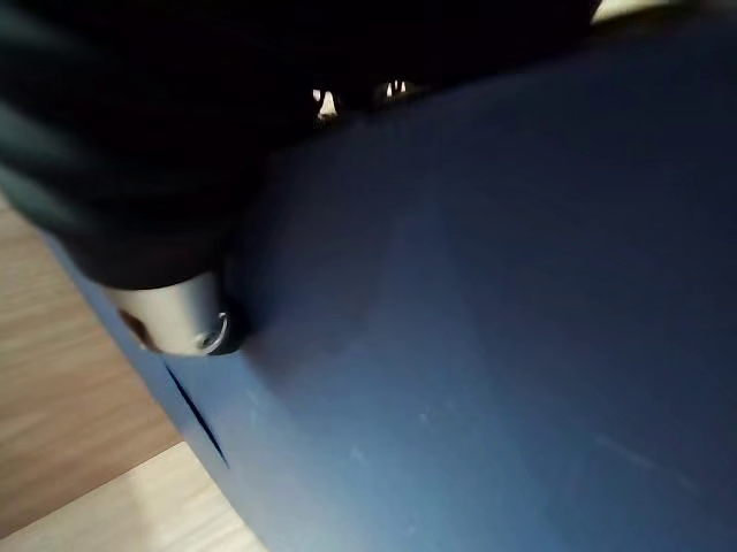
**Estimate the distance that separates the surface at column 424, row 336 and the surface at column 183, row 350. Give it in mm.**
I get 65 mm.

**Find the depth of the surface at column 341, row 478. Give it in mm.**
It's about 108 mm away.

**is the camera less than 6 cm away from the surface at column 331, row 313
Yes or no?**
no

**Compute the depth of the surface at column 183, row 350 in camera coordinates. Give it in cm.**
About 9.4 cm.

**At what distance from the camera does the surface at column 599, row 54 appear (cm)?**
I'd estimate 3.3 cm.

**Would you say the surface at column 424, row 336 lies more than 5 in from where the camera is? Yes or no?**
no

